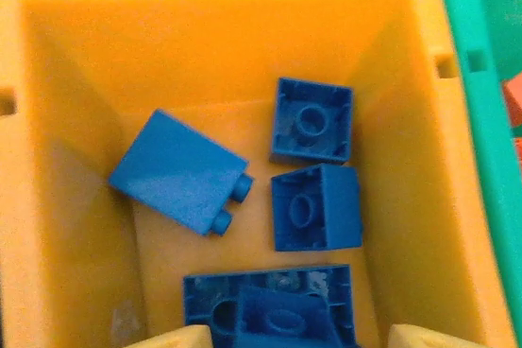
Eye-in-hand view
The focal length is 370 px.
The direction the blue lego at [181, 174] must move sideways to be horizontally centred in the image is right.
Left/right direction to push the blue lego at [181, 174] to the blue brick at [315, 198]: right.
